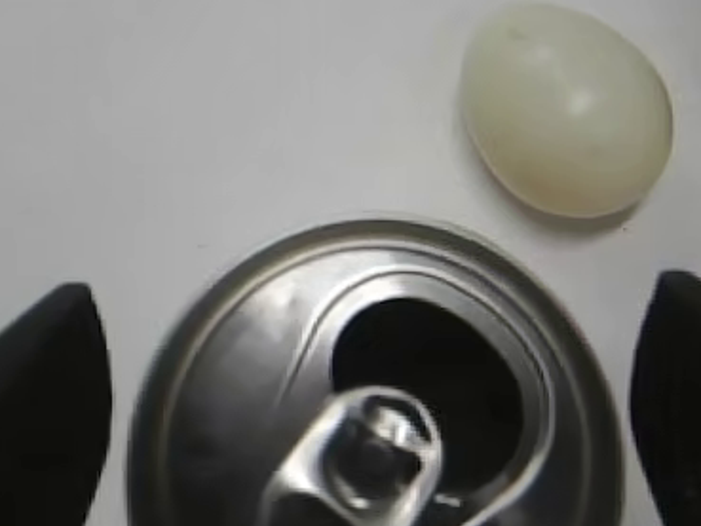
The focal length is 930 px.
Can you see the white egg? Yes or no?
Yes
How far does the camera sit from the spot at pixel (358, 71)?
Roughly 0.219 meters from the viewpoint.
